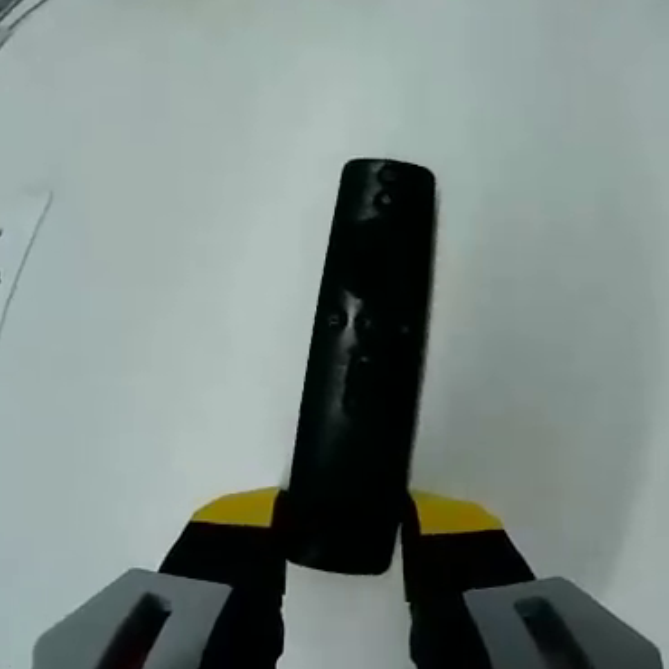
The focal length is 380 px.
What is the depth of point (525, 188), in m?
0.16
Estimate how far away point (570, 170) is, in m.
0.16
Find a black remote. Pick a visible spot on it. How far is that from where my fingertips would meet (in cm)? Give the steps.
Where the fingertips would meet: at (342, 449), depth ≈ 12.4 cm
Black remote: at (344, 499), depth ≈ 10.5 cm
Forward = object depth - fingertip depth = 10.5 - 12.4 = -1.9 cm
Right of the fingertips ≈ 0.1 cm
Down from the fingertips ≈ 0.9 cm
Straight-line distance = √(forward² + right² + down²) = √((-1.9)² + 0.1² + 0.9²) = 2.1 cm
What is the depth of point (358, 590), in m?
0.12
